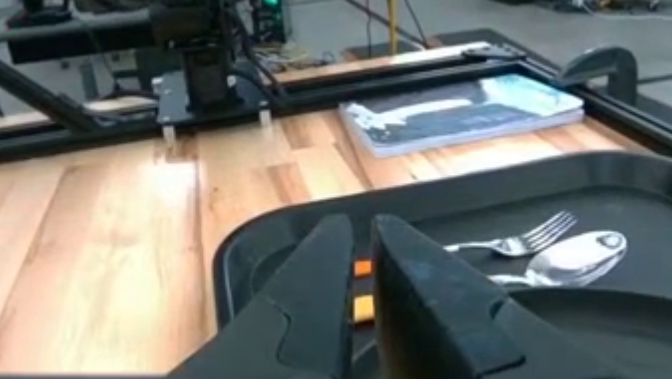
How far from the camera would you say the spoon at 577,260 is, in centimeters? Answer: ~42.4 cm
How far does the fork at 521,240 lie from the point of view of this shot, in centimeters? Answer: ~45.0 cm
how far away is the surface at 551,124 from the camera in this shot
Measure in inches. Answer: ~24.6 in
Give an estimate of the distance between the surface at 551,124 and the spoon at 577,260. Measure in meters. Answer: ~0.234 m
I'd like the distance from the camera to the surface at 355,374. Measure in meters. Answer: ~0.348 m
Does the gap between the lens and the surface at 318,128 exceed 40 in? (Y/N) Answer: N
